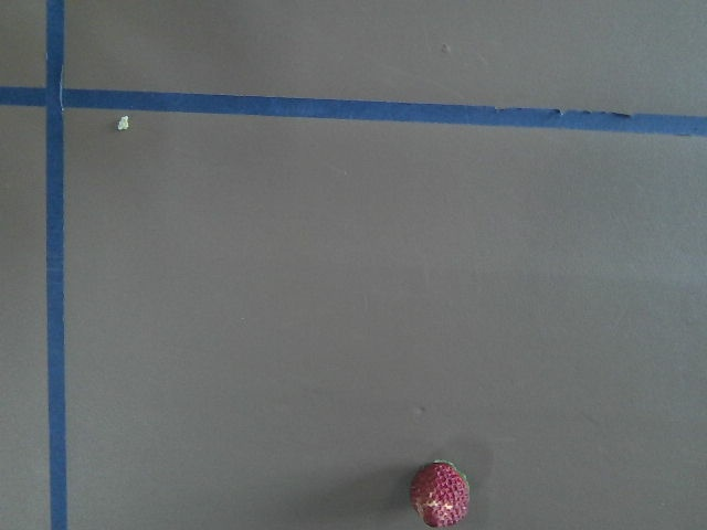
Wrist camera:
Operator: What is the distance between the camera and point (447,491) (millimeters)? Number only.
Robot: 257
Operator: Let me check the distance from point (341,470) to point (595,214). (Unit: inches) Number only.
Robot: 7.6
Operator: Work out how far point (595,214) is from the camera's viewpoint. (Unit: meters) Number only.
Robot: 0.265
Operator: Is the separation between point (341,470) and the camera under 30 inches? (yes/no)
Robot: yes
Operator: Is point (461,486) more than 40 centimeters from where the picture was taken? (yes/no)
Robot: no
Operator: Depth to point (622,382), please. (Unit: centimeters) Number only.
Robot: 27.4
